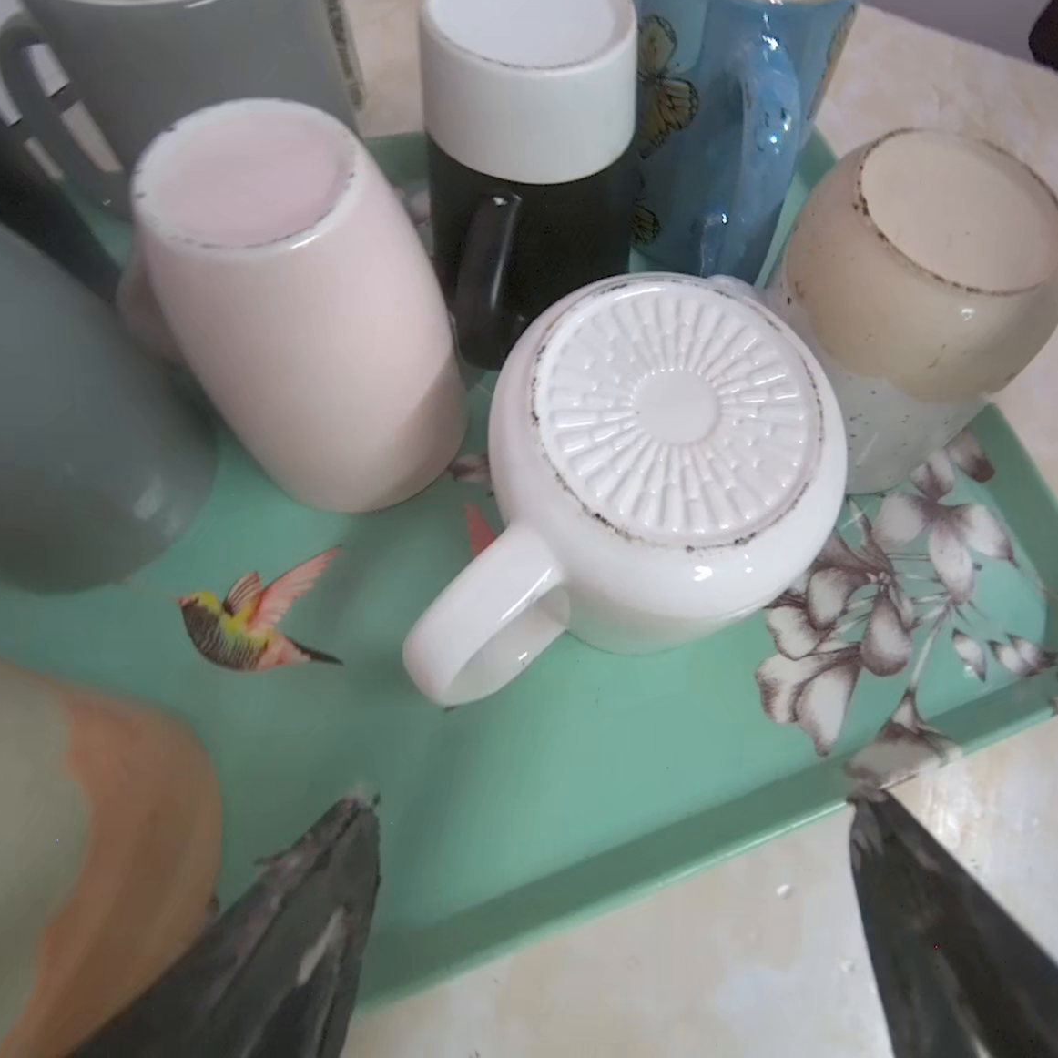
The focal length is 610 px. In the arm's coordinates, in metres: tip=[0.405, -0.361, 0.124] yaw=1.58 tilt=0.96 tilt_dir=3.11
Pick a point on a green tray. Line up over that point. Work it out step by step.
Green tray: pixel (558, 798)
Spot straight below the gripper: (587, 838)
Gap right in the picture ≈ -0.009 m
Gap up in the picture ≈ 0.010 m
Picture right, in the arm's axes = (cos(yaw), sin(yaw)) = (cos(1.58), sin(1.58)) = (-0.009, 1.000)
Picture up, in the arm's axes = (-sin(yaw), cos(yaw)) = (-1.000, -0.009)
Move = gap right * picture right + gap up * picture up = -0.009 * (-0.009, 1.000) + 0.010 * (-1.000, -0.009) = (-0.010, -0.009) m
Goal = tip + move = (0.405, -0.361) + (-0.010, -0.009) = (0.395, -0.370) m
Distance to move = sqrt((-0.010)^2 + (-0.009)^2) = 0.013 m
Lined up before moving (within 0.02 m)? 0.013 < 0.02, so yes
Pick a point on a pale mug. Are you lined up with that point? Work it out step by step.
Pale mug: pixel (922, 274)
Spot straight below the gripper: (587, 838)
Gap right in the picture ≈ 0.090 m
Gap up in the picture ≈ 0.127 m
Picture right, in the arm's axes = (cos(yaw), sin(yaw)) = (cos(1.58), sin(1.58)) = (-0.009, 1.000)
Picture up, in the arm's axes = (-sin(yaw), cos(yaw)) = (-1.000, -0.009)
Move = gap right * picture right + gap up * picture up = 0.090 * (-0.009, 1.000) + 0.127 * (-1.000, -0.009) = (-0.128, 0.089) m
Goal = tip + move = (0.405, -0.361) + (-0.128, 0.089) = (0.277, -0.272) m
Distance to move = sqrt((-0.128)^2 + 0.089^2) = 0.156 m
Lined up (within 0.02 m)? 0.156 >= 0.02, so no
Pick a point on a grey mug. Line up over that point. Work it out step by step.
Grey mug: pixel (164, 39)
Spot straight below the gripper: (587, 838)
Gap right in the picture ≈ -0.115 m
Gap up in the picture ≈ 0.174 m
Picture right, in the arm's axes = (cos(yaw), sin(yaw)) = (cos(1.58), sin(1.58)) = (-0.009, 1.000)
Picture up, in the arm's axes = (-sin(yaw), cos(yaw)) = (-1.000, -0.009)
Move = gap right * picture right + gap up * picture up = -0.115 * (-0.009, 1.000) + 0.174 * (-1.000, -0.009) = (-0.173, -0.117) m
Goal = tip + move = (0.405, -0.361) + (-0.173, -0.117) = (0.232, -0.478) m
Distance to move = sqrt((-0.173)^2 + (-0.117)^2) = 0.209 m
Lined up before moving (within 0.02 m)? 0.209 >= 0.02, so no
